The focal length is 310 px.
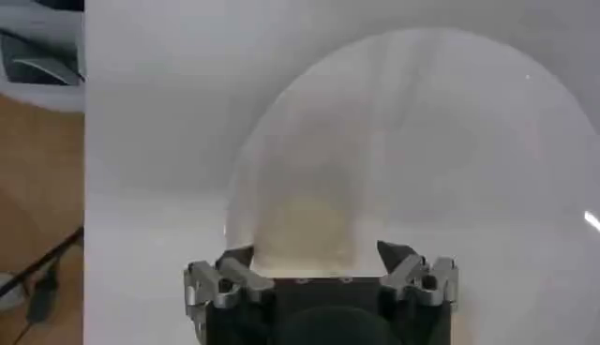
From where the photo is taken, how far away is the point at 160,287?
0.25 m

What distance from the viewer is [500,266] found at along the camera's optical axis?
0.849 feet

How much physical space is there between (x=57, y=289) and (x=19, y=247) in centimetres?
17.4

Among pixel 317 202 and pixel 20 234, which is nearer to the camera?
pixel 317 202

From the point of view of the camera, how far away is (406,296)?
0.414ft

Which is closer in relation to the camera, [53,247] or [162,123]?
[162,123]

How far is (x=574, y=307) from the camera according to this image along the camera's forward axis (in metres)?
0.26

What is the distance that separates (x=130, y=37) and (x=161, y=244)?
0.17 m

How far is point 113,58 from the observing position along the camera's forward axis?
0.779ft

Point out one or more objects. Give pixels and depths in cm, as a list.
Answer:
- baozi [308, 225]: 24.8 cm
- plate [468, 141]: 24.8 cm

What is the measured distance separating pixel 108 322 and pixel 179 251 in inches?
3.36

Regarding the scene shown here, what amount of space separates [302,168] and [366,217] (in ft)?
0.22

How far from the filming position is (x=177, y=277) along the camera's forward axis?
0.25 meters

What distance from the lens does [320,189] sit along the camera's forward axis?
0.25 metres

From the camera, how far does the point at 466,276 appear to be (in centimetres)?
25.9

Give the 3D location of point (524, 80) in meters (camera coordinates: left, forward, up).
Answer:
(-0.171, 0.233, 0.075)

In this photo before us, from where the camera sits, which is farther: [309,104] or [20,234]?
[20,234]

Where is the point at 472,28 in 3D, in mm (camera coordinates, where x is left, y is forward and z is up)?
(-139, 247, 121)
